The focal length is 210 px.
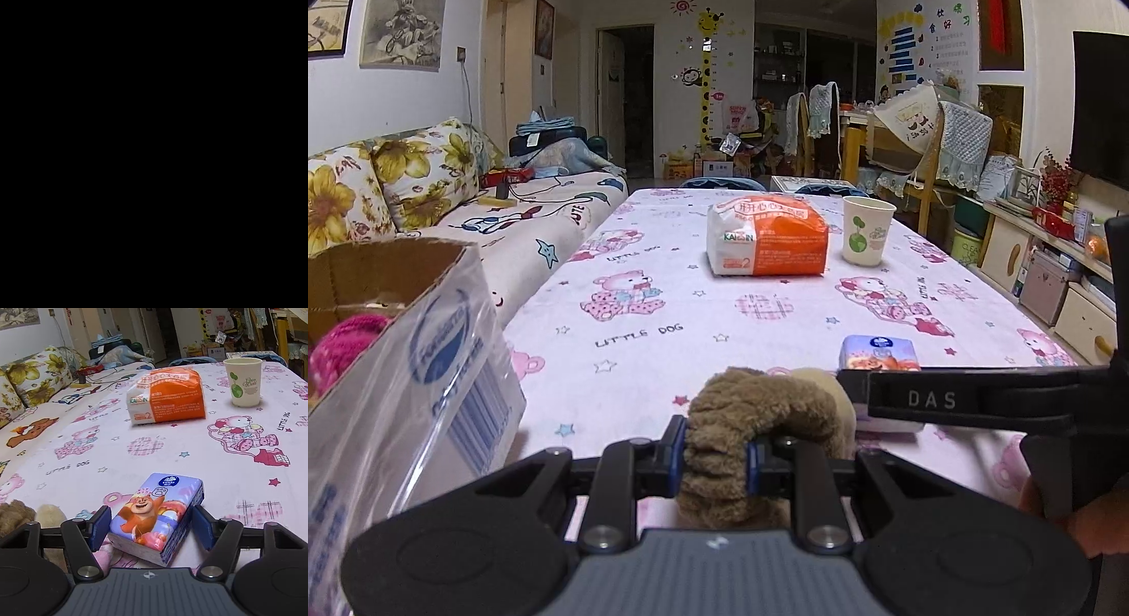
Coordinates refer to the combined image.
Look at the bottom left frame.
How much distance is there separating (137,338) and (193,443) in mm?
3563

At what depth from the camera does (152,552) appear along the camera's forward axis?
9.5 cm

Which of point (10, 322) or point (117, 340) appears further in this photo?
point (117, 340)

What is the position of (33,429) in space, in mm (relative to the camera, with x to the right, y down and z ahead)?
(-469, -125, 719)

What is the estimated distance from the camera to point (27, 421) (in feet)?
2.65

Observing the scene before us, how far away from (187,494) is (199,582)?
0.07m

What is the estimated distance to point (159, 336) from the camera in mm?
3551

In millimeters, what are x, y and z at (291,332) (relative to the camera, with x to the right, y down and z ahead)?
(1066, -1001, 1148)

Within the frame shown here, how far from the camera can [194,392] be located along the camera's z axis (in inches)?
9.95

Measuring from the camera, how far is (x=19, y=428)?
75.6cm

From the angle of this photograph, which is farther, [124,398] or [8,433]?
[8,433]

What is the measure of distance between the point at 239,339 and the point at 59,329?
2.67 metres

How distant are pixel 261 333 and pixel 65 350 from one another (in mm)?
1699

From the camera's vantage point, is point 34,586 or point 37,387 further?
point 37,387

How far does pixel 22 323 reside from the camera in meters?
1.06

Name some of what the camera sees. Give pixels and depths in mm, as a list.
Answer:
- cartoon-printed tissue pack (155, 507): 112 mm

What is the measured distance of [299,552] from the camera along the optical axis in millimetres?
57

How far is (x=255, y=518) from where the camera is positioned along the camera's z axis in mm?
129
